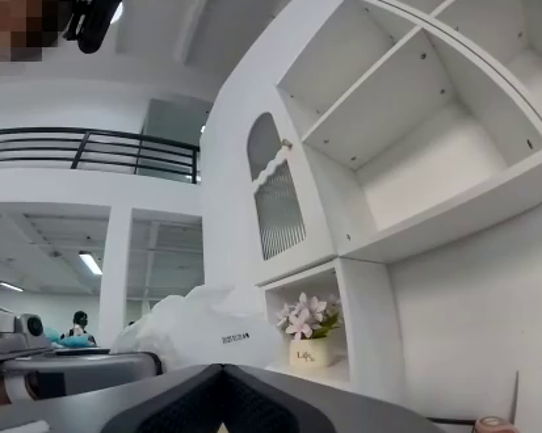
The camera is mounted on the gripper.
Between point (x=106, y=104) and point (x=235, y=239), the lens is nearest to point (x=235, y=239).
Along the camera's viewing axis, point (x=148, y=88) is 2.85 meters out.
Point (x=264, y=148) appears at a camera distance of 0.69 meters.
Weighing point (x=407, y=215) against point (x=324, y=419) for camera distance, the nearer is point (x=324, y=419).
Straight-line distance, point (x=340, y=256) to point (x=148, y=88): 4.01 meters.
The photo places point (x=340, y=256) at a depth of 0.40 meters.
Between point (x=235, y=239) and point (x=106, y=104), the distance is 3.46 meters.
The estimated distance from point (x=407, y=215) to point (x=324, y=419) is 0.60 meters.
